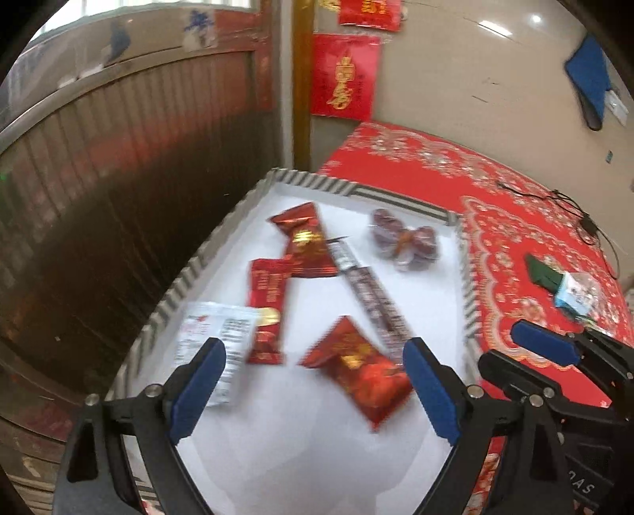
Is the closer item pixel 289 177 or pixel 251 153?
pixel 289 177

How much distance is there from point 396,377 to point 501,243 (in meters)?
0.268

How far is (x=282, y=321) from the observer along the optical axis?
0.599 feet

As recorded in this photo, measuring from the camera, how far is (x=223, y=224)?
20.3cm

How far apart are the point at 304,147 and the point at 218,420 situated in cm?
71.4

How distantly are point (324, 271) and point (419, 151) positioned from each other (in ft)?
1.322

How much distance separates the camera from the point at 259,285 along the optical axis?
7.39 inches

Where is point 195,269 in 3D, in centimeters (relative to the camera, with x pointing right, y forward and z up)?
(-9.4, 17.9, 0.3)

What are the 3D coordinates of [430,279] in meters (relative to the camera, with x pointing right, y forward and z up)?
(0.113, 0.216, -0.006)

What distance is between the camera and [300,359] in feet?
0.548

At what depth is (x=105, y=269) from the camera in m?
0.233

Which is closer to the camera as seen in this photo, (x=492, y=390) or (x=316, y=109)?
(x=492, y=390)

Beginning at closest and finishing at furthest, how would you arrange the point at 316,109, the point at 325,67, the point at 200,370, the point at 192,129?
the point at 200,370, the point at 192,129, the point at 325,67, the point at 316,109

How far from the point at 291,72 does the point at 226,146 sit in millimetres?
278

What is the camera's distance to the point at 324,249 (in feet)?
0.683

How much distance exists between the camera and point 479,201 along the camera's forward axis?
32.5cm

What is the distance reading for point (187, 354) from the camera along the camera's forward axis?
0.144m
